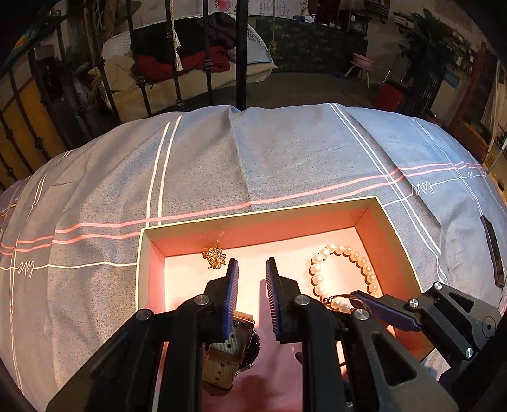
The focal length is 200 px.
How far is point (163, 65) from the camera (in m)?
0.770
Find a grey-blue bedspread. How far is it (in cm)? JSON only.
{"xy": [285, 152], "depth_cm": 24.1}
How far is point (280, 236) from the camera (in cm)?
17.0
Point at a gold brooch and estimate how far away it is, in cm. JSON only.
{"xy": [214, 257], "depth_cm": 15.9}
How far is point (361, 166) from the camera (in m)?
0.238
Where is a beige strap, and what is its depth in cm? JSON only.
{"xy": [229, 348], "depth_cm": 7.9}
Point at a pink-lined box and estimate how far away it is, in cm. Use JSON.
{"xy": [253, 218], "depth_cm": 14.0}
